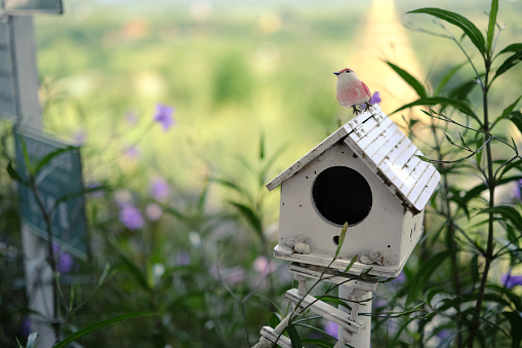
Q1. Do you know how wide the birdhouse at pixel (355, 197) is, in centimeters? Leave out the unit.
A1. 17.8

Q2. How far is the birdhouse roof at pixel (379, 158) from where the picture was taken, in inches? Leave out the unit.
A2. 35.3

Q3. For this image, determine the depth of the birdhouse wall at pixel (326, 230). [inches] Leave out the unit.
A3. 37.0

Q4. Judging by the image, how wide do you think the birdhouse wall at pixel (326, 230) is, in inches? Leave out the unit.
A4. 5.5

